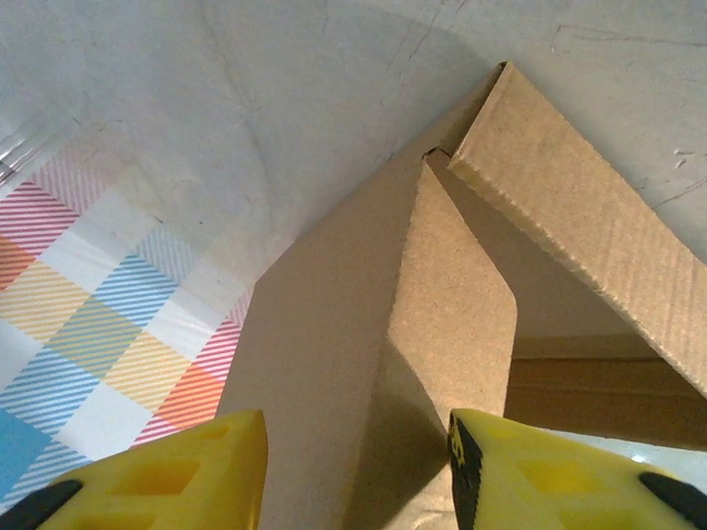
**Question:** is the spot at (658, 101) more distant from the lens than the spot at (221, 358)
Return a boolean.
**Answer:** False

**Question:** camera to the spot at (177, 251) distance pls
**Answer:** Somewhere near 472 millimeters.

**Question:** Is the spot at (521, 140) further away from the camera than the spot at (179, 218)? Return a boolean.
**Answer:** False

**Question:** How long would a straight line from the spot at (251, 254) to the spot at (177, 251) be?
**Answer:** I get 157 millimeters.

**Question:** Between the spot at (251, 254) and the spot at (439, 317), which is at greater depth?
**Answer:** The spot at (251, 254), I'd say.

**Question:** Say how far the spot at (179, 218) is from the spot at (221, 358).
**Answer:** approx 354 millimeters

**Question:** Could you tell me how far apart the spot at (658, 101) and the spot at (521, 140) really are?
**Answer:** Roughly 35 millimeters in a straight line.

